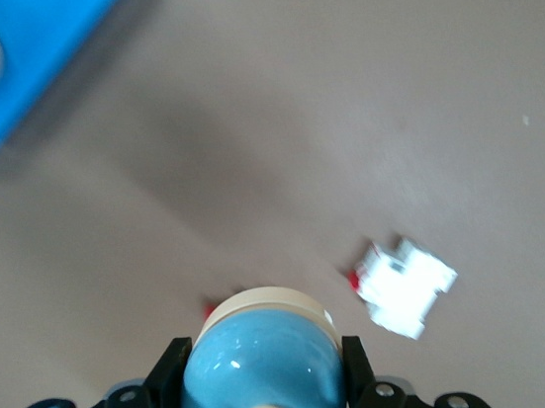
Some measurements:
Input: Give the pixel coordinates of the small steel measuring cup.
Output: no small steel measuring cup in view
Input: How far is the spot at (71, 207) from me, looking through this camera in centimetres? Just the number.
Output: 37.4
